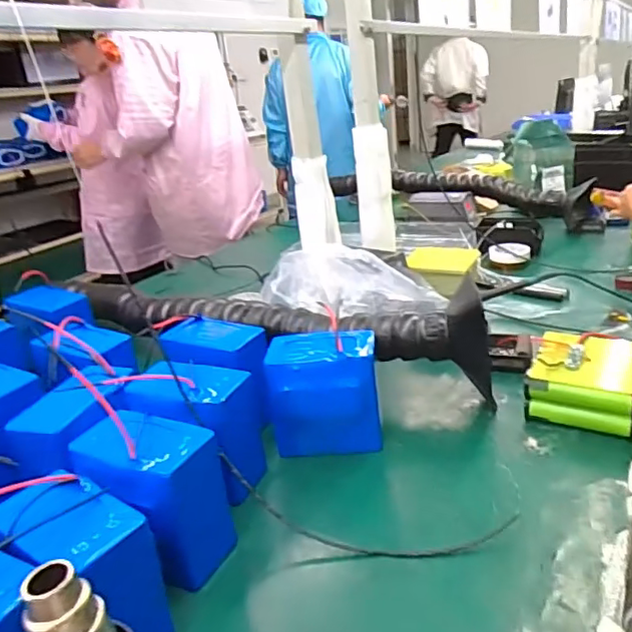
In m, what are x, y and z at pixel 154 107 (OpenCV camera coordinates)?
(-0.506, -0.658, 1.803)

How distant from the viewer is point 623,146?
2.208 metres

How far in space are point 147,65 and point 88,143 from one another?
0.483 m

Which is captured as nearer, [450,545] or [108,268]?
[450,545]

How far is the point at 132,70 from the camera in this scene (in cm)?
179.0

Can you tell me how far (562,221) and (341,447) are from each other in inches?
43.95

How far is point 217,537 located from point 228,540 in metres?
0.020

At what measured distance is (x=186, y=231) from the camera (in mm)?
2078

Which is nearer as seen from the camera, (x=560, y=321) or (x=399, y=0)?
(x=560, y=321)

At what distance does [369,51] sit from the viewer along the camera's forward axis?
109.0 cm

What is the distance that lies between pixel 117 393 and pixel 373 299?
396 millimetres

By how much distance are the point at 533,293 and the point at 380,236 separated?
34.8cm

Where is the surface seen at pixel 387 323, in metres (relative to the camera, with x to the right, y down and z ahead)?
(0.106, 0.009, 0.849)

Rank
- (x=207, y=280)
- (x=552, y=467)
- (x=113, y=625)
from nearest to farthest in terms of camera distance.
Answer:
1. (x=113, y=625)
2. (x=552, y=467)
3. (x=207, y=280)

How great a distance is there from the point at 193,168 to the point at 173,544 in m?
1.585

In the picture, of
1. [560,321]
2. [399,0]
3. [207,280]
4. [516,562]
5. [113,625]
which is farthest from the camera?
[207,280]

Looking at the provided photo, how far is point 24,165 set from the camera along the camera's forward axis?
103.27 inches

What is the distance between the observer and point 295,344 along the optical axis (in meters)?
0.773

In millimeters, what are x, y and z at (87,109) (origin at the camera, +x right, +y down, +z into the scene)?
(-864, -788, 2201)

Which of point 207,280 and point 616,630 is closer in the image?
point 616,630

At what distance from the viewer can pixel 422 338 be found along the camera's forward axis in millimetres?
819

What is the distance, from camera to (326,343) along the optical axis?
0.764 meters

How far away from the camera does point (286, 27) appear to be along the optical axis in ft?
3.017
